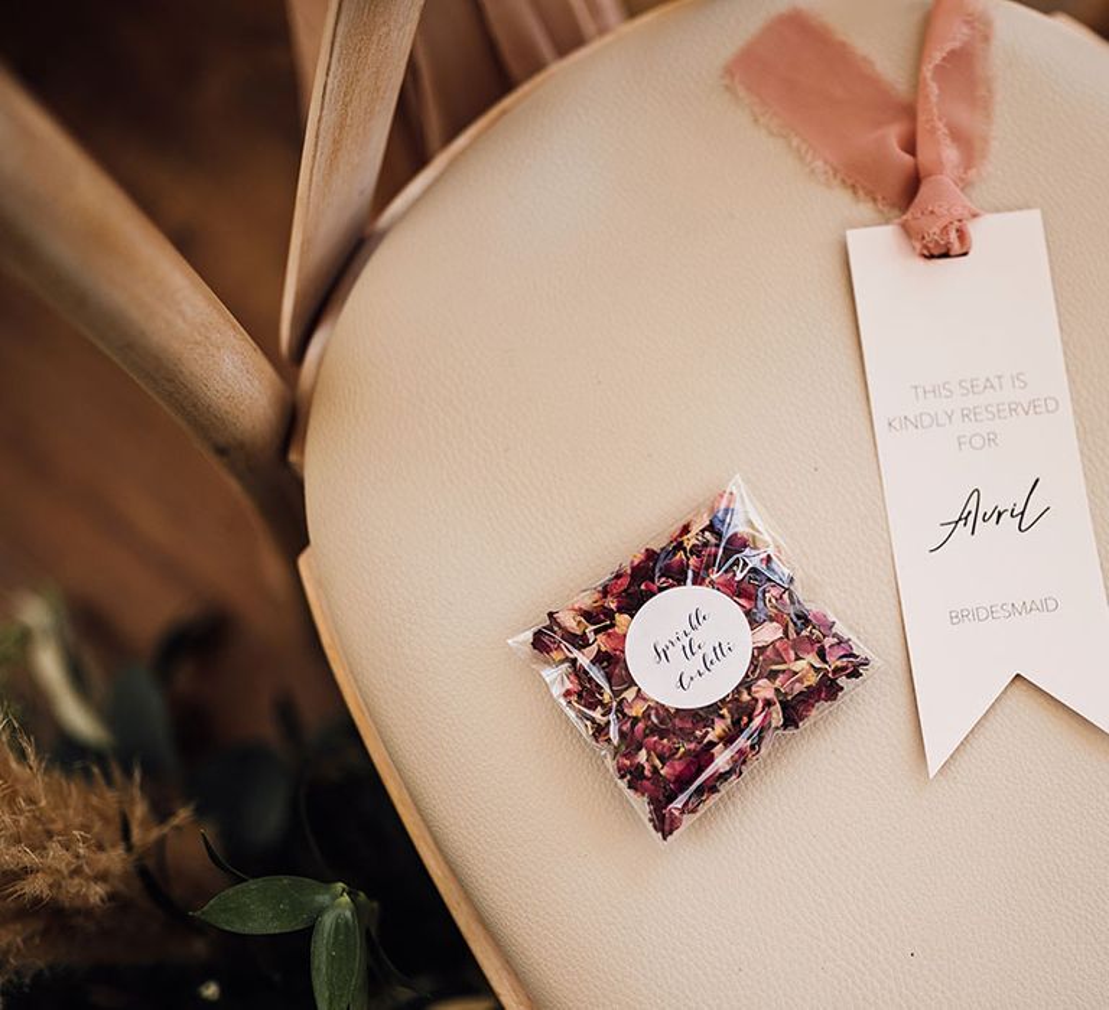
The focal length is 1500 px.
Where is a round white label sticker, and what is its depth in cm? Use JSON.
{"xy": [689, 647], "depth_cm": 45.7}
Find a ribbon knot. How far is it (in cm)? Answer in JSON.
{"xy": [939, 220], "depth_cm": 47.0}
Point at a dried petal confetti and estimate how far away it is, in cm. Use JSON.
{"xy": [693, 661], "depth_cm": 45.6}
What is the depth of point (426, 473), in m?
0.483
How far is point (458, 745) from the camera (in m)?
0.468
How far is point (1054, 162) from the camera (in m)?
0.481
